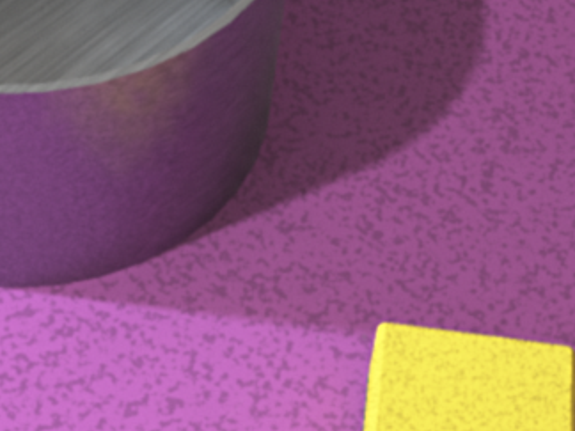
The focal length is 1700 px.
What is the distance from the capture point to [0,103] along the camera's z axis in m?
0.46

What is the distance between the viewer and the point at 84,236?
51.8cm

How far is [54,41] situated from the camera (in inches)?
23.28

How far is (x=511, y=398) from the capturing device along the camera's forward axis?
487 mm

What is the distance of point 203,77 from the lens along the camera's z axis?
19.19 inches

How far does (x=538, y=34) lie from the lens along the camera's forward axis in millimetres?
616

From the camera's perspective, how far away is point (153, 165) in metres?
0.50

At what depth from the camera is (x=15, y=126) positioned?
46.9 centimetres
